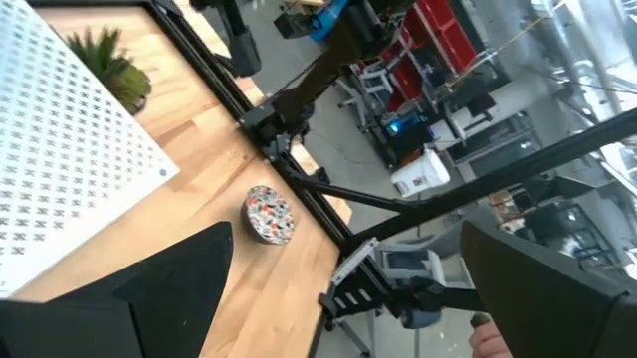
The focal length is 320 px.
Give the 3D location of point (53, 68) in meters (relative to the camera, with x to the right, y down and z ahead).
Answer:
(-0.273, -0.116, 0.324)

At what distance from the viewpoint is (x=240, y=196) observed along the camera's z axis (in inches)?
25.86

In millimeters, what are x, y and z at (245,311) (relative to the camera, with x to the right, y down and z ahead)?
(-128, 219, 542)

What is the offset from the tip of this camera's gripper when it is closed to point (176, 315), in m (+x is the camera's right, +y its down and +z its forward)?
(-0.043, 0.011, -0.037)

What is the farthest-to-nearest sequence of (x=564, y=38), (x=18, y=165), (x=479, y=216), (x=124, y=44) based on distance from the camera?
(x=564, y=38) → (x=479, y=216) → (x=124, y=44) → (x=18, y=165)

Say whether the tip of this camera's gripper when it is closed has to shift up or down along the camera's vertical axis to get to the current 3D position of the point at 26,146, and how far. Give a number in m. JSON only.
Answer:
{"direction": "up", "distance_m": 0.050}

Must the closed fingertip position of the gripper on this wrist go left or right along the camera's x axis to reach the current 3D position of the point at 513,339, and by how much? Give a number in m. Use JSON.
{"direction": "right", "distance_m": 0.040}

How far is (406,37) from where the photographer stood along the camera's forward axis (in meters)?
4.357

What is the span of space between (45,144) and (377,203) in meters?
0.625

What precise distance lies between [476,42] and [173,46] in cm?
487.3

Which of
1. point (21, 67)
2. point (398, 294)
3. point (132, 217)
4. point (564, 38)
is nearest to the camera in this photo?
point (21, 67)

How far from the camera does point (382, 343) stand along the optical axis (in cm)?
241.9

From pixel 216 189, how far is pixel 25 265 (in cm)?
37.8

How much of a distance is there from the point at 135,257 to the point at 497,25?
526.5 centimetres

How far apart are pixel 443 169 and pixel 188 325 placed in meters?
4.458

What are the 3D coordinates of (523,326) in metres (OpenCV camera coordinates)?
(0.051, 0.036, 0.080)

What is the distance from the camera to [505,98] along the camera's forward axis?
4.527m

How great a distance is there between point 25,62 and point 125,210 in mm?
169

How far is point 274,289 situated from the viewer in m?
0.615

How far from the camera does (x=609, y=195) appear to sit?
4266 millimetres

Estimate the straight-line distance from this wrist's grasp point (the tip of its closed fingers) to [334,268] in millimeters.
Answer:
724

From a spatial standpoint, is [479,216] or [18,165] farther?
[479,216]

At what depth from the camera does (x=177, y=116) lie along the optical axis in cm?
61.5

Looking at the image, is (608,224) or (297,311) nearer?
(297,311)

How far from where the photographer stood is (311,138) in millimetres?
3061

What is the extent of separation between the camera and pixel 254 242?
2.070 feet
